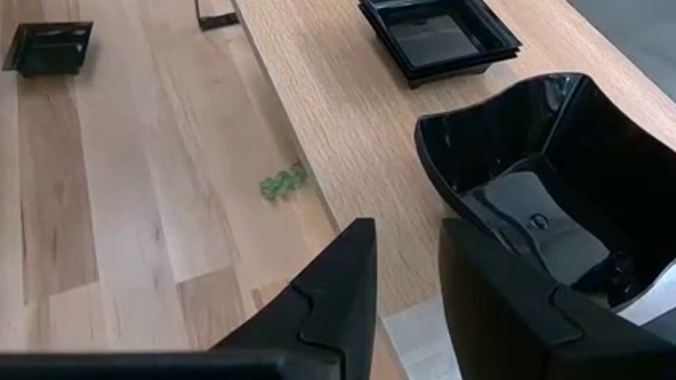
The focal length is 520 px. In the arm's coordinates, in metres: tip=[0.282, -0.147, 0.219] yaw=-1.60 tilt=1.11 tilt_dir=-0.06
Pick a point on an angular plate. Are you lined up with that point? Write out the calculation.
Angular plate: pixel (579, 187)
Spot straight below the gripper: below the image
Offset right in the image ≈ 0.084 m
Offset up in the image ≈ 0.073 m
Image right, in the arm's axes = (cos(yaw), sin(yaw)) = (cos(-1.60), sin(-1.60)) = (-0.029, -1.000)
Image up, in the arm's axes = (-sin(yaw), cos(yaw)) = (1.000, -0.029)
Move = offset right × image right + offset up × image up = 0.084 × (-0.029, -1.000) + 0.073 × (1.000, -0.029) = (0.071, -0.086) m
Target = tip + move = (0.282, -0.147) + (0.071, -0.086) = (0.353, -0.233) m
Distance to move = √(0.071² + (-0.086)²) = 0.112 m
Lined up (within 0.02 m)? 0.112 ≥ 0.02, so no
